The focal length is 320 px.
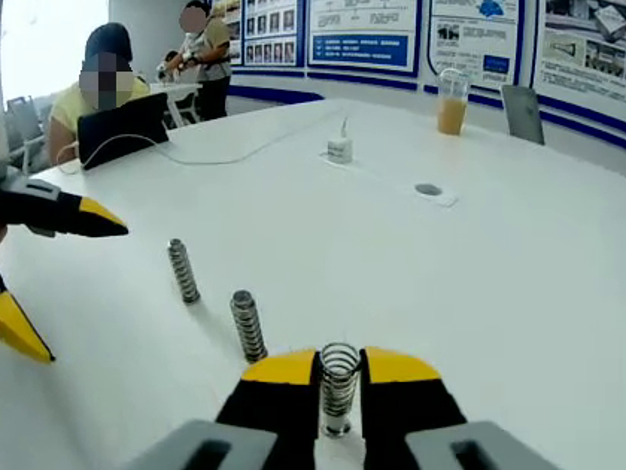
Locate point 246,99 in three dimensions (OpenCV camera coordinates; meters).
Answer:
(-0.884, -1.717, 3.706)

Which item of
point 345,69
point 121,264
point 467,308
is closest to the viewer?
point 467,308

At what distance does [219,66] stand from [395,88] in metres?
1.452

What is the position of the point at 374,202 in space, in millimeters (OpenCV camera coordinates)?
(81, -43, 405)

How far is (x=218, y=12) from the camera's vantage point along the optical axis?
11.211 feet

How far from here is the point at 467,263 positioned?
28.9 cm

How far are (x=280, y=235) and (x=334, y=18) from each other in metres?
2.688

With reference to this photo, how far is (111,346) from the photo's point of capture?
199 mm

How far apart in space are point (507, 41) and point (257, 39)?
2.734 m

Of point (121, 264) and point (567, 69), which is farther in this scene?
point (567, 69)

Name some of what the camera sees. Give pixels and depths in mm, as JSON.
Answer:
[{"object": "spring", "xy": [337, 382], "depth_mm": 115}]

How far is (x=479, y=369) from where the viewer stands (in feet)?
0.606

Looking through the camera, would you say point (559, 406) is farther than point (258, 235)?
No

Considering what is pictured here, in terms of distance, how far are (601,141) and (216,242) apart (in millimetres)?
2103

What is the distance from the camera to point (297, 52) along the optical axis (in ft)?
8.999

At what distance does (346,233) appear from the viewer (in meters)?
0.340

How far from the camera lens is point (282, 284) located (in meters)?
0.272

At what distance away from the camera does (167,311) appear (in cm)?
23.8
